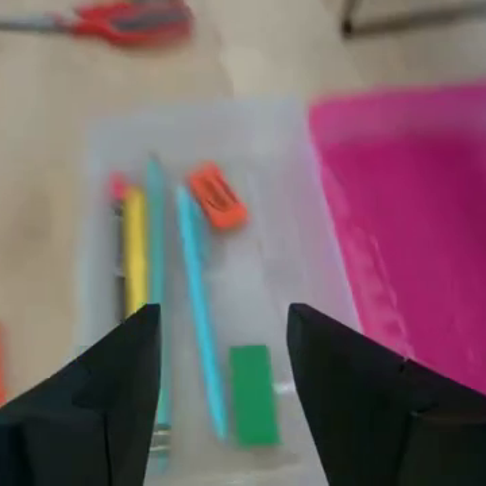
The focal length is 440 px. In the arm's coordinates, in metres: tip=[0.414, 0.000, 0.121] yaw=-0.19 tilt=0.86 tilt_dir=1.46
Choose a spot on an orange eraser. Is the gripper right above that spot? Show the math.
Orange eraser: pixel (223, 207)
Going straight down, the gripper lands at: (226, 399)
Offset right in the image ≈ 0.004 m
Offset up in the image ≈ 0.111 m
Image right, in the arm's axes = (cos(yaw), sin(yaw)) = (cos(-0.19), sin(-0.19)) = (0.982, -0.189)
Image up, in the arm's axes = (-sin(yaw), cos(yaw)) = (0.189, 0.982)
Move = offset right × image right + offset up × image up = 0.004 × (0.982, -0.189) + 0.111 × (0.189, 0.982) = (0.025, 0.108) m
Target = tip + move = (0.414, 0.000) + (0.025, 0.108) = (0.439, 0.108) m
Distance to move = √(0.025² + 0.108²) = 0.111 m
Lined up (within 0.02 m)? 0.111 ≥ 0.02, so no
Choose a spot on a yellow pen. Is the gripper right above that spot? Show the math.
Yellow pen: pixel (135, 201)
Going straight down, the gripper lands at: (226, 399)
Offset right in the image ≈ -0.050 m
Offset up in the image ≈ 0.117 m
Image right, in the arm's axes = (cos(yaw), sin(yaw)) = (cos(-0.19), sin(-0.19)) = (0.982, -0.189)
Image up, in the arm's axes = (-sin(yaw), cos(yaw)) = (0.189, 0.982)
Move = offset right × image right + offset up × image up = -0.050 × (0.982, -0.189) + 0.117 × (0.189, 0.982) = (-0.027, 0.124) m
Target = tip + move = (0.414, 0.000) + (-0.027, 0.124) = (0.387, 0.124) m
Distance to move = √((-0.027)² + 0.124²) = 0.127 m
Lined up (within 0.02 m)? 0.127 ≥ 0.02, so no
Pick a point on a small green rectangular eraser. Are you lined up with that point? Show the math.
Small green rectangular eraser: pixel (255, 423)
Going straight down, the gripper lands at: (226, 399)
Offset right in the image ≈ 0.013 m
Offset up in the image ≈ -0.011 m
Image right, in the arm's axes = (cos(yaw), sin(yaw)) = (cos(-0.19), sin(-0.19)) = (0.982, -0.189)
Image up, in the arm's axes = (-sin(yaw), cos(yaw)) = (0.189, 0.982)
Move = offset right × image right + offset up × image up = 0.013 × (0.982, -0.189) + (-0.011) × (0.189, 0.982) = (0.011, -0.013) m
Target = tip + move = (0.414, 0.000) + (0.011, -0.013) = (0.425, -0.013) m
Distance to move = √(0.011² + (-0.013)²) = 0.017 m
Lined up (within 0.02 m)? 0.017 < 0.02, so yes
